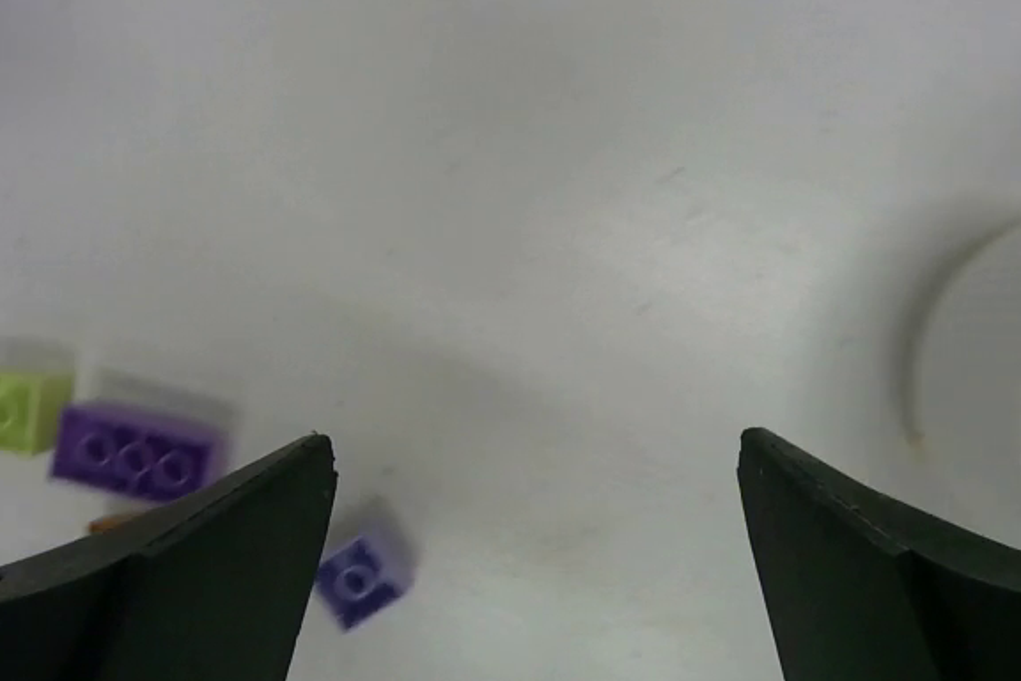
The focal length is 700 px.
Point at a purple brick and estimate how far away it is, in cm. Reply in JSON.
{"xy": [124, 449], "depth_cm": 28.5}
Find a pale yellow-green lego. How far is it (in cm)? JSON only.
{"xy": [27, 399], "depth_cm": 28.7}
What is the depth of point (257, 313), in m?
0.298
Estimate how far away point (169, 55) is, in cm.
29.0
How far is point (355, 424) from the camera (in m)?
0.302
